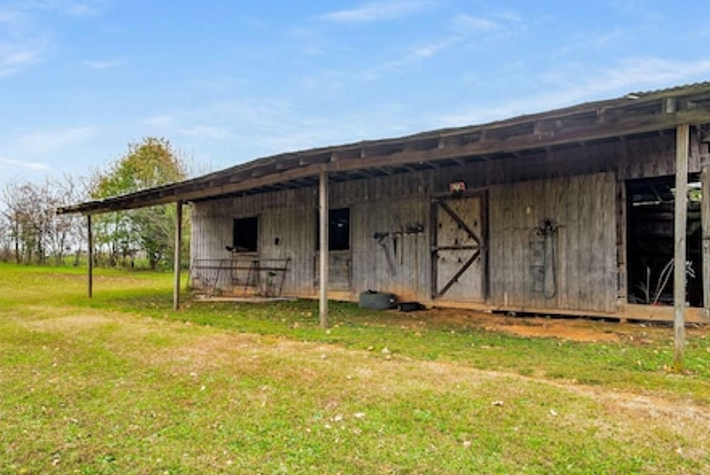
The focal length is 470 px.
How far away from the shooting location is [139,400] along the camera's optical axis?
12.1 feet

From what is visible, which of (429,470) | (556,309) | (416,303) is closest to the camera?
(429,470)

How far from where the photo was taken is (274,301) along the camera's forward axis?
10.8 metres

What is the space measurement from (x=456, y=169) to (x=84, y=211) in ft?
30.9

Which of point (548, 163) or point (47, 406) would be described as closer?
point (47, 406)

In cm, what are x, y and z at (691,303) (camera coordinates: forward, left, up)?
(948, -708, -140)

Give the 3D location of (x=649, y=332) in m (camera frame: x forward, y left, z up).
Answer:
(6.35, -4.15, -1.34)

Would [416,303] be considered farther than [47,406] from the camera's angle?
Yes

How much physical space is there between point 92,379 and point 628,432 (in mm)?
4369

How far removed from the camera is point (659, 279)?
9.66 metres

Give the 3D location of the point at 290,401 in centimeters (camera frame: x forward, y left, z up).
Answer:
(354, 49, -126)

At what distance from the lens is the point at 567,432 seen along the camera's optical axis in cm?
278

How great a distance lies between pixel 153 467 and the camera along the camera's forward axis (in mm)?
2529

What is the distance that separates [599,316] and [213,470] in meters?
6.75

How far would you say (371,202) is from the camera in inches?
395

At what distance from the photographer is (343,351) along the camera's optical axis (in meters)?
5.28

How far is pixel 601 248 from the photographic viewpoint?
735 cm

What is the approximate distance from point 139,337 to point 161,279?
14224 millimetres

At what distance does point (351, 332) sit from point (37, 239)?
2593 centimetres

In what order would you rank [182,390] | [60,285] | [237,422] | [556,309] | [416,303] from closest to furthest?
[237,422], [182,390], [556,309], [416,303], [60,285]

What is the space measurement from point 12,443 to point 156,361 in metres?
2.06

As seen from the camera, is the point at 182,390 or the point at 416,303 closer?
the point at 182,390

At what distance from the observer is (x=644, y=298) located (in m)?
9.34
